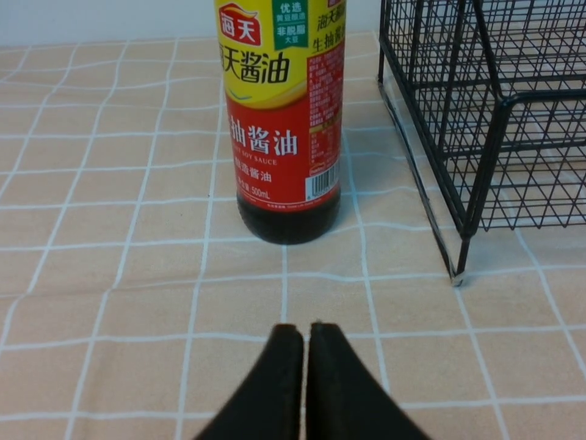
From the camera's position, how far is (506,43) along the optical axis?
0.530 m

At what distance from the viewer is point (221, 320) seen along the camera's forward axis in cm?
29.3

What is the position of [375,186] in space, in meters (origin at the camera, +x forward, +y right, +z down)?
(0.375, 0.056, -0.023)

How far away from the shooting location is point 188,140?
1.383 ft

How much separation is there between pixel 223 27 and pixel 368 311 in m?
0.161

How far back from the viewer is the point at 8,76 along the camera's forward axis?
507 millimetres

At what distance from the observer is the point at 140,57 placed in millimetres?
530

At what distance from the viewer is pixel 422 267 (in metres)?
0.318

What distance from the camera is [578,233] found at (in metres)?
0.337

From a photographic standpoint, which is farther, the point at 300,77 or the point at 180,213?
the point at 180,213

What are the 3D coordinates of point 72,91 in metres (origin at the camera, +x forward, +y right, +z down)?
(0.482, -0.191, -0.111)

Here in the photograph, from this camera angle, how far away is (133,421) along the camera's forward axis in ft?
0.821

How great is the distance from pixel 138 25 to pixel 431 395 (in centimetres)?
46.1

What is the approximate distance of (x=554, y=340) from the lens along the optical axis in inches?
11.02

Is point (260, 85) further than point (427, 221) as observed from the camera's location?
No

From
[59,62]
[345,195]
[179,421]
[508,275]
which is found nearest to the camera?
[179,421]

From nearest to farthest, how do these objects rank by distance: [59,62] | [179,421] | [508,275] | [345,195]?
[179,421] < [508,275] < [345,195] < [59,62]

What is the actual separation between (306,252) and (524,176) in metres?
0.165

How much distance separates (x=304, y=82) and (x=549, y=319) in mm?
176

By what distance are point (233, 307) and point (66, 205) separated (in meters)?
0.148

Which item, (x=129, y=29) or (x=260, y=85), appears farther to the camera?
(x=129, y=29)

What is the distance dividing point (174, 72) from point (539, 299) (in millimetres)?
365

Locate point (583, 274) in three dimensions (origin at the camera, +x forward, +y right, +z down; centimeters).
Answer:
(31.2, 16.4, 3.1)
